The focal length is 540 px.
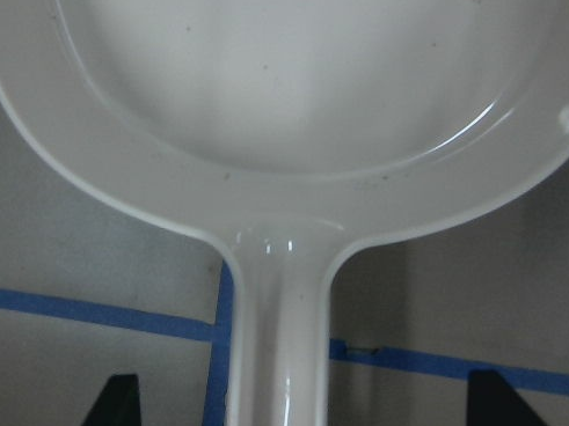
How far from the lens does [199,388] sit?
24.8cm

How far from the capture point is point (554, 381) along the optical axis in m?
0.243

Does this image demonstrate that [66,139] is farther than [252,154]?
No

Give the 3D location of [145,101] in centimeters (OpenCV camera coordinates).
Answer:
(-5.9, -4.7, 22.5)

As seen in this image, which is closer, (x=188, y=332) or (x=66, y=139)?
(x=66, y=139)

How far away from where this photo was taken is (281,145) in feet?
0.742

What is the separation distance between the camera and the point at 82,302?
0.797ft

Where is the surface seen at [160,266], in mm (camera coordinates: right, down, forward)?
(-55, 24, 239)

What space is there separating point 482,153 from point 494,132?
11mm

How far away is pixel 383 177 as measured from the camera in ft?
0.728

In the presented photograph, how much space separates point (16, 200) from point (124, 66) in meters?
0.078

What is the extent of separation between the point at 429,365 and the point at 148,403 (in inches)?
5.07

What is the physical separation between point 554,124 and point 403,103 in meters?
0.058

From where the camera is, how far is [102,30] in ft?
0.720

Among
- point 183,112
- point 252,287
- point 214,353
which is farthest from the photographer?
point 214,353

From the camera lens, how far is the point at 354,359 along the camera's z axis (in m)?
0.244

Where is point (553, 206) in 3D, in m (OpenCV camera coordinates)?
(0.112, -0.003, 0.229)

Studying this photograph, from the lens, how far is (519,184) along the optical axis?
0.567 feet

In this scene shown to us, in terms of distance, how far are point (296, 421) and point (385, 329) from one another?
8.2 cm

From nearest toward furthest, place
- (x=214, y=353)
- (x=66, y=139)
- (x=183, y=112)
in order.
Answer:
(x=66, y=139)
(x=183, y=112)
(x=214, y=353)

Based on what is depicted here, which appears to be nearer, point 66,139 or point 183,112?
point 66,139

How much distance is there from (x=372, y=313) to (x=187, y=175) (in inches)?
3.96

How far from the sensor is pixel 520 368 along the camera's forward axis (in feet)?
0.794
